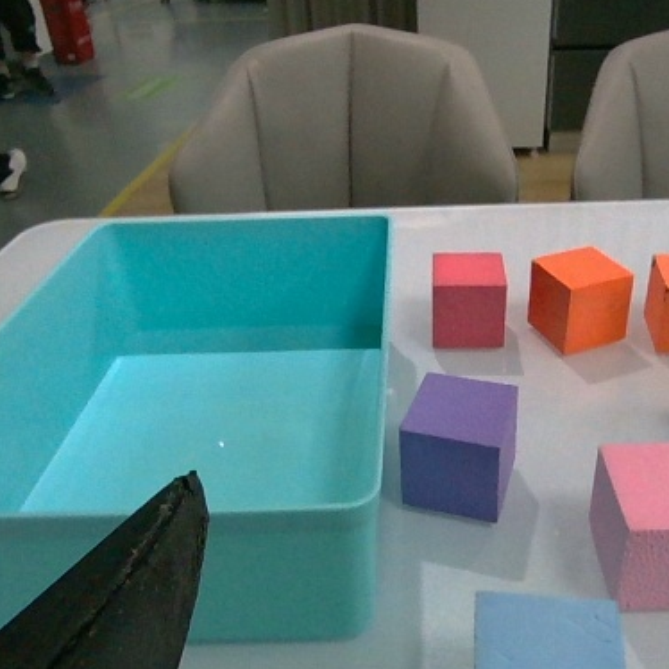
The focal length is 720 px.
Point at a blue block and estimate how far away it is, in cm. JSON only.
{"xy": [548, 652], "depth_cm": 28.4}
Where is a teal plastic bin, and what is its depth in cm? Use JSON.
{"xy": [215, 349], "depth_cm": 59.7}
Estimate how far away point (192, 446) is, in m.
0.49
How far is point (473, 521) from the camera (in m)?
0.43
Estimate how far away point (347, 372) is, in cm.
56.5
